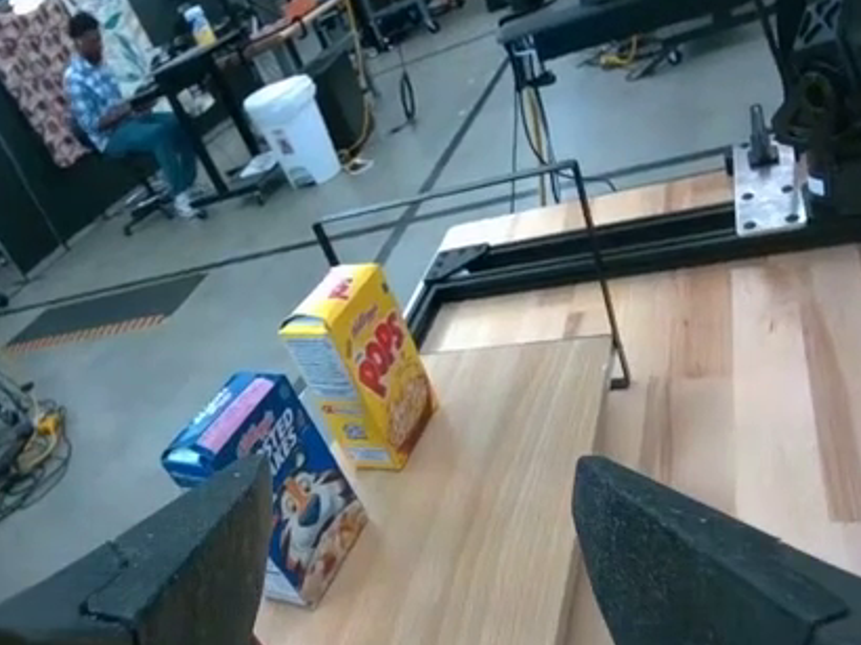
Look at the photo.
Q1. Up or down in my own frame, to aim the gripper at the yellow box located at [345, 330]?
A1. For pointing at the yellow box located at [345, 330], the required vertical shift in the end effector's frame is down.

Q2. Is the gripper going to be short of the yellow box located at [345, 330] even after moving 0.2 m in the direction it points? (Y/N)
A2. Y.

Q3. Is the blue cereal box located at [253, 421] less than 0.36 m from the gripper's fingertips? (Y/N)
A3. Y.

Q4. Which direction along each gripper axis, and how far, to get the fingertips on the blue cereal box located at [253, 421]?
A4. Go 0.069 m to the left, 0.096 m down and 0.233 m forward.

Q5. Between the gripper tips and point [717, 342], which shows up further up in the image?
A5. In the image, point [717, 342] appears further up.

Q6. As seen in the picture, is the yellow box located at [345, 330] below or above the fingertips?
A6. In the picture, the yellow box located at [345, 330] is above the fingertips.

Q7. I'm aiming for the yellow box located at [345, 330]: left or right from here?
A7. Looks like left.

